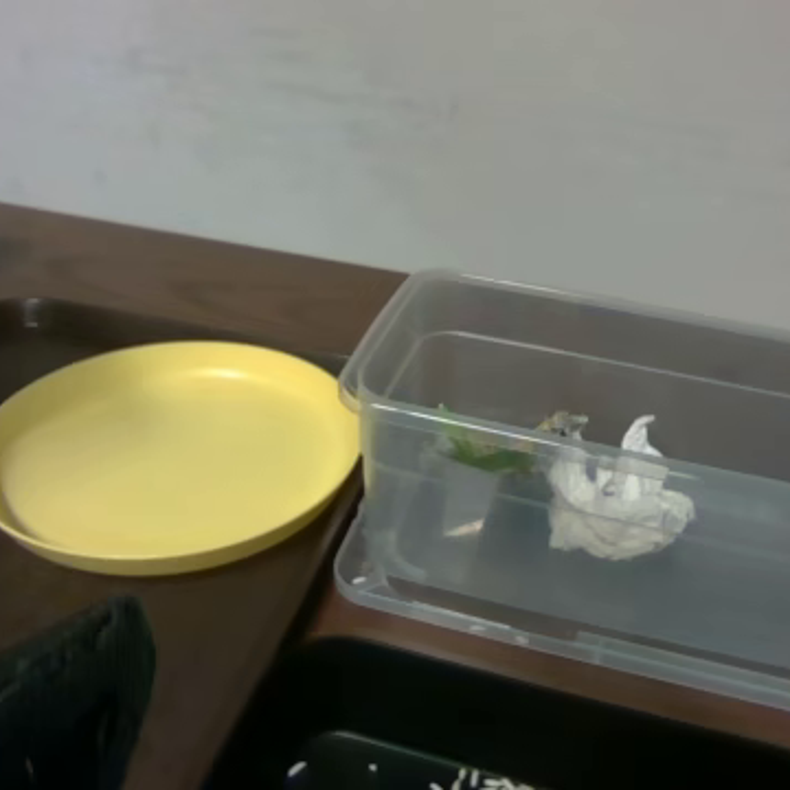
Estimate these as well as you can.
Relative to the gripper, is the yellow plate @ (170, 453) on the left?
Yes

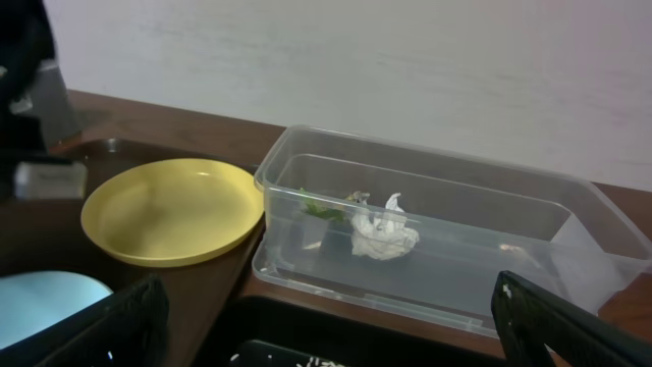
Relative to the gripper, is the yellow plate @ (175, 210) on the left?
Yes

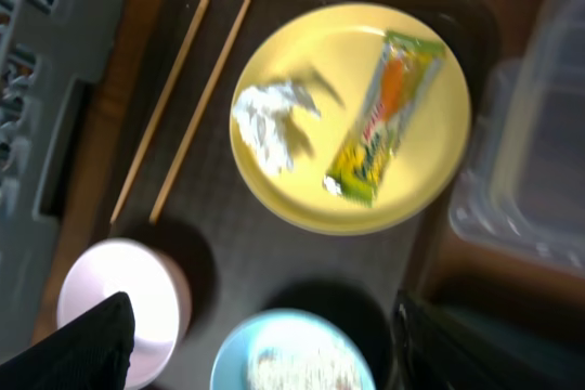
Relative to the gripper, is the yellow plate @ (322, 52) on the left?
No

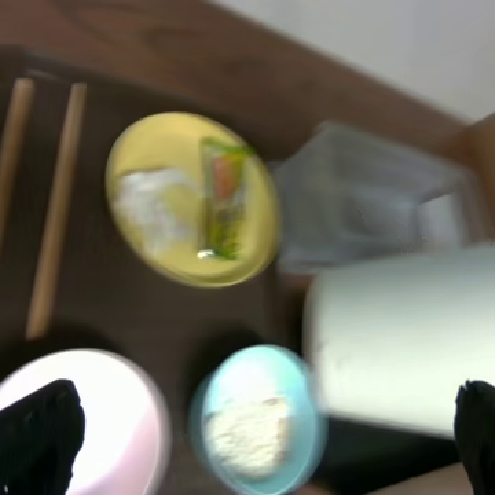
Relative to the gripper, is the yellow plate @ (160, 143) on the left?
Yes

